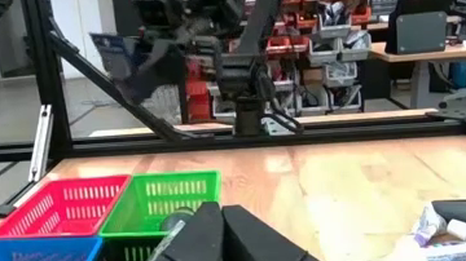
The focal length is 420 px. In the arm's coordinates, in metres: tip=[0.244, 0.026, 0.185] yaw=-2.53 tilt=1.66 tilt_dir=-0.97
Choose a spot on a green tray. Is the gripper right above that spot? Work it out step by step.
Green tray: at (158, 191)
Spot straight below the gripper: below the image
Gap right in the image ≈ -0.051 m
Gap up in the image ≈ 0.389 m
Image right, in the arm's axes = (cos(yaw), sin(yaw)) = (cos(-2.53), sin(-2.53)) = (-0.819, -0.574)
Image up, in the arm's axes = (-sin(yaw), cos(yaw)) = (0.574, -0.819)
Move = gap right × image right + gap up × image up = -0.051 × (-0.819, -0.574) + 0.389 × (0.574, -0.819) = (0.265, -0.289) m
Goal = tip + move = (0.244, 0.026) + (0.265, -0.289) = (0.509, -0.263) m
Distance to move = √(0.265² + (-0.289)²) = 0.392 m
Lined up (within 0.02 m)? 0.392 ≥ 0.02, so no
